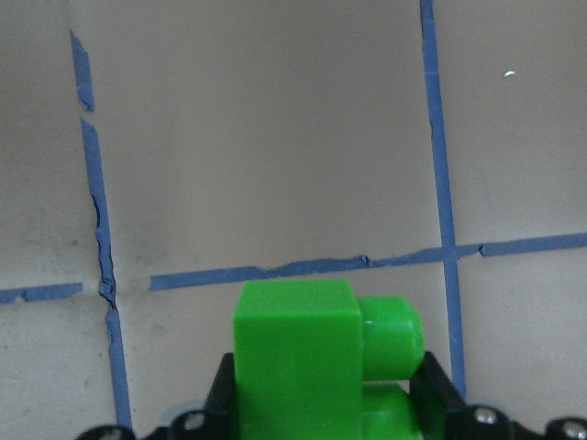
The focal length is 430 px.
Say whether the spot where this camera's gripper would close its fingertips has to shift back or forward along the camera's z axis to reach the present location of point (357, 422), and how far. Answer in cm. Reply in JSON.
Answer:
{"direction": "back", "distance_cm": 3.2}

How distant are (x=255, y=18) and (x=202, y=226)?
146mm

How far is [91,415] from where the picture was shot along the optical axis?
0.30m

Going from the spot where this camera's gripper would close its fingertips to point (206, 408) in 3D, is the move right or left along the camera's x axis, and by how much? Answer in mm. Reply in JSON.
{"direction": "left", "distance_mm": 36}

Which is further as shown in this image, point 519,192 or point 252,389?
point 519,192

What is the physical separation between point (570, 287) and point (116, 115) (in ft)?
1.13

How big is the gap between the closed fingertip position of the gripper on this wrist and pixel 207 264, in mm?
156

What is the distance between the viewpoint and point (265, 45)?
290 millimetres

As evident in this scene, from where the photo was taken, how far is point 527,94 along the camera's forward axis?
0.986 feet

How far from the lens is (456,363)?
1.009ft

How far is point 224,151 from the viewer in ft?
0.96

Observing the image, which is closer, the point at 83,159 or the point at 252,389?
the point at 252,389

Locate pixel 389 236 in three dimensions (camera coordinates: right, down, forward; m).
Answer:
(0.066, 0.011, 0.301)

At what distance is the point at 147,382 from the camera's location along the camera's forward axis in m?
0.30

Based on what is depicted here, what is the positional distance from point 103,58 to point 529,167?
11.99 inches

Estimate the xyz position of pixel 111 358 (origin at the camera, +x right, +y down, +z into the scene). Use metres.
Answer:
(-0.128, 0.096, 0.296)

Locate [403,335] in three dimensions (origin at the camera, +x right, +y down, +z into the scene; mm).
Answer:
(33, 35, 132)

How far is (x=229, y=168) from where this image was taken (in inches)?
11.54

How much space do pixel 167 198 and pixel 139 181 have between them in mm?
22

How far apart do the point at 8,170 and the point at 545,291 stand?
1.262 ft

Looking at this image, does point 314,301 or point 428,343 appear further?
point 428,343

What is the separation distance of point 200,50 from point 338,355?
0.24 metres

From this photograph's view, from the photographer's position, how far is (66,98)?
11.25 inches

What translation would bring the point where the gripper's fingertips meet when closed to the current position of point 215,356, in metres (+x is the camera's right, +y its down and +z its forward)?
(-0.067, 0.038, 0.139)

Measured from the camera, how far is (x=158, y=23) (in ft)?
0.94
